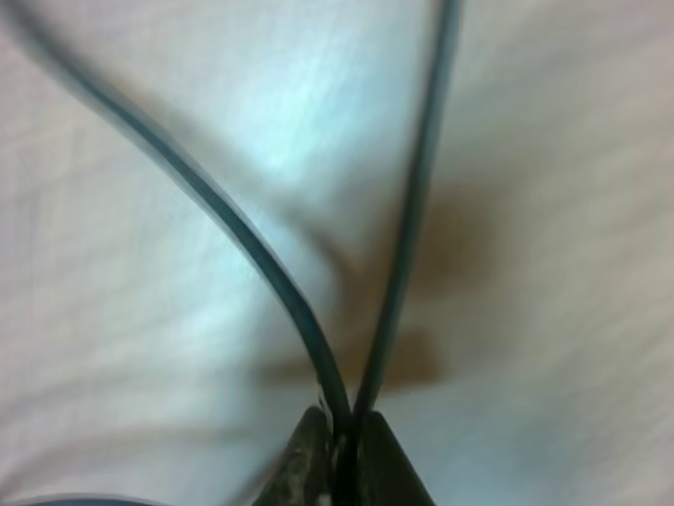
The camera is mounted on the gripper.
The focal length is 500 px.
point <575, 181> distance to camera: 11.5 cm.
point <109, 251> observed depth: 12.4 cm.
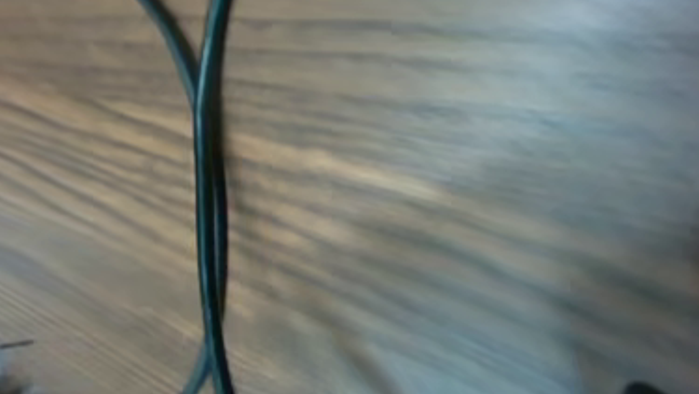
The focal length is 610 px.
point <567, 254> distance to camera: 12.9 cm.
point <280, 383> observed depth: 18.0 cm.
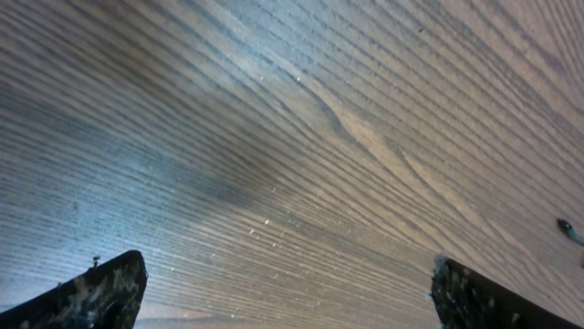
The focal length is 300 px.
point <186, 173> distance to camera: 15.4 cm.
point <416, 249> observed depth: 25.0 cm.
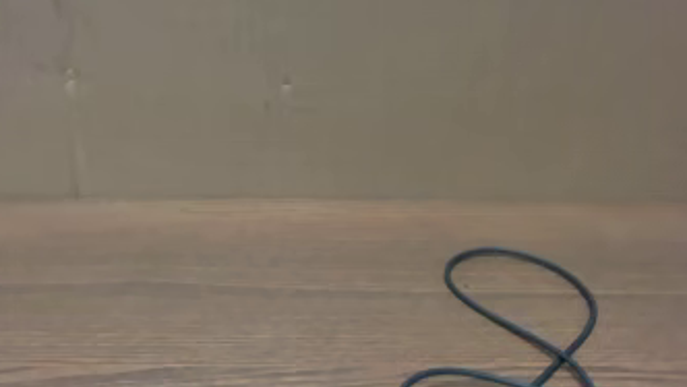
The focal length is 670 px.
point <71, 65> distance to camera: 57.5 cm.
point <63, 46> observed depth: 56.9 cm.
